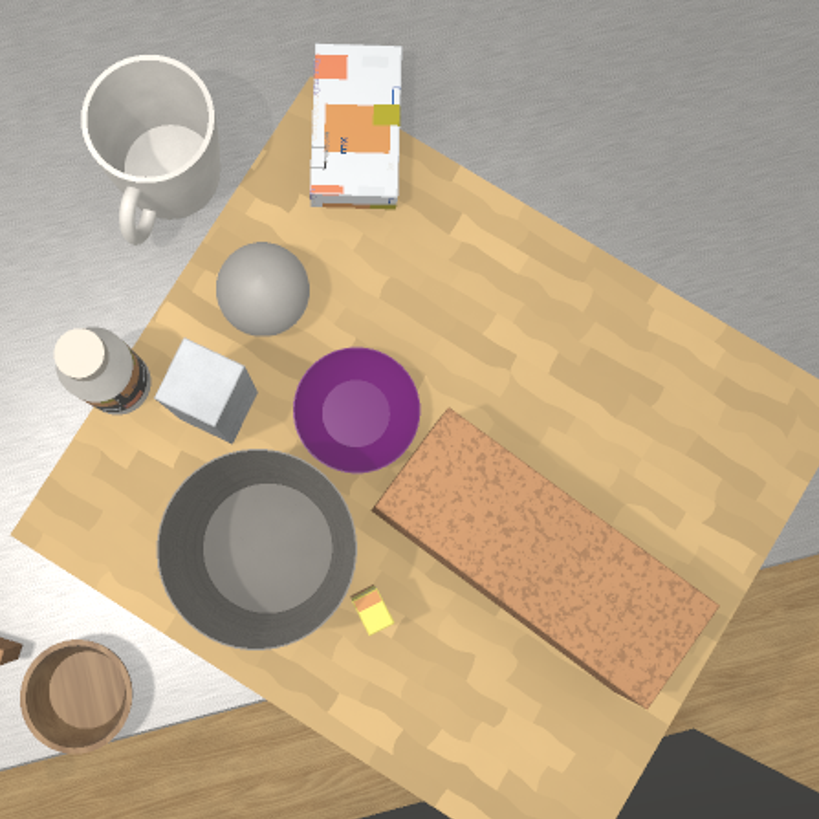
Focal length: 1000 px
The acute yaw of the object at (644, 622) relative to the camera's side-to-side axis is 36°.
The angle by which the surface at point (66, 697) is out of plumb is 90°.
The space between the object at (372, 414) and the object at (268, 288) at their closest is 29 mm.
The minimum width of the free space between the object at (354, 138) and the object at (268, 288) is 44 mm.
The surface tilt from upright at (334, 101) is 90°.
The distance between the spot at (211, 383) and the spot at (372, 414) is 141 mm.
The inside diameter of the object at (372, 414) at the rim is 84 mm.
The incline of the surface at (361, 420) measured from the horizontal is 0°.
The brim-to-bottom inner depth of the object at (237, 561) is 97 mm.
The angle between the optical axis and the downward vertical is 9°.
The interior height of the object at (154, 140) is 85 mm.
